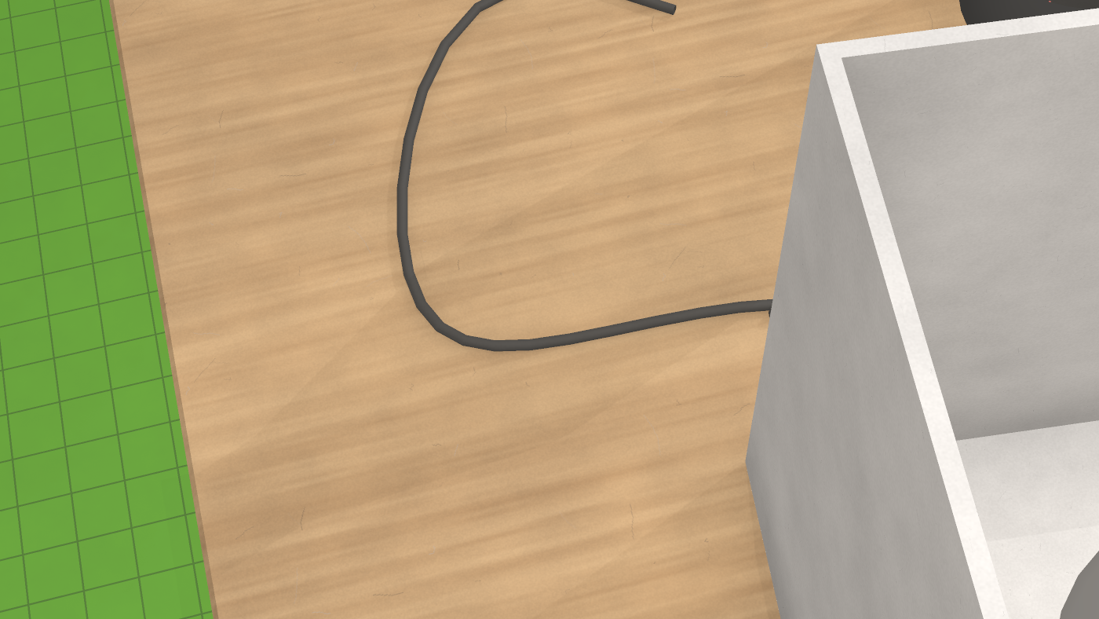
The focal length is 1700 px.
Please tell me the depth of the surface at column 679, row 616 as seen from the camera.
Roughly 55.3 cm.
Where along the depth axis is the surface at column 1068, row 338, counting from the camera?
Maybe 52.6 cm.
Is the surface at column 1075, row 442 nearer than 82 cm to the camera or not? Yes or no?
yes
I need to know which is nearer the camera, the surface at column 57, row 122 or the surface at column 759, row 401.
That's the surface at column 759, row 401.
